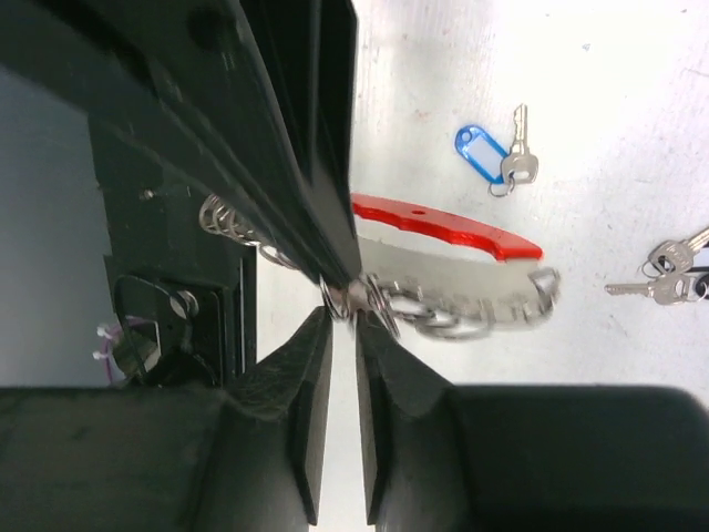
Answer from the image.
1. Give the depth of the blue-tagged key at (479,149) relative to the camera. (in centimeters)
30.5 centimeters from the camera.
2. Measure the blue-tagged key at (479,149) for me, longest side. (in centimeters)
Somewhere around 3.9 centimeters.
